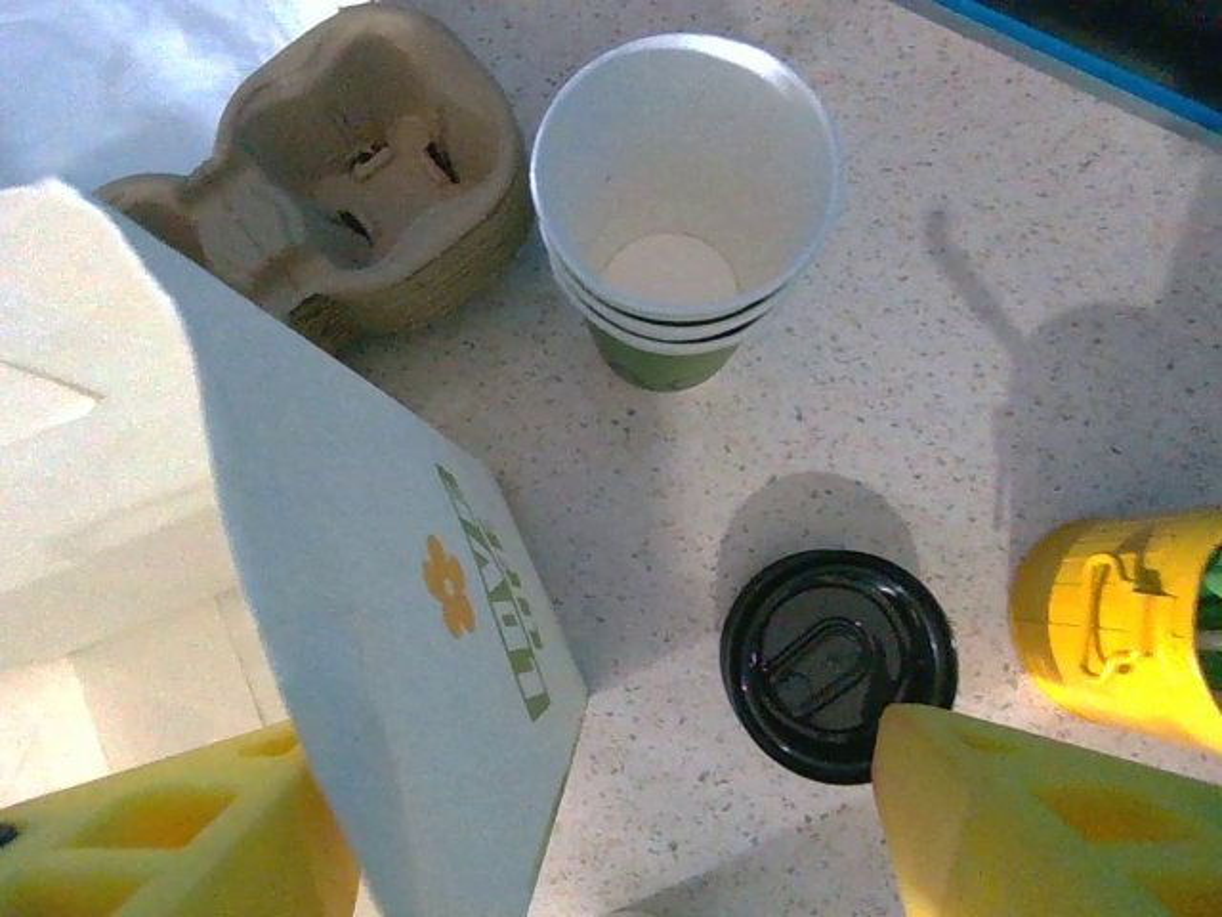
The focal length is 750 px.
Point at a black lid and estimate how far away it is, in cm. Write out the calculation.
Position in the image: (833, 635)
Opposite edges: (751, 733), (919, 580)
Span in the image = sqrt((919 - 751)^2 + (733 - 580)^2) = 227 px
Real span: about 9.0 cm
Distance = focal length * real span / span in the image = 750 * 9.0 / 227 = 29.7 cm
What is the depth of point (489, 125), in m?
0.281
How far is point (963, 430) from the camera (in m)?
0.345
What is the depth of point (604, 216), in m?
0.252
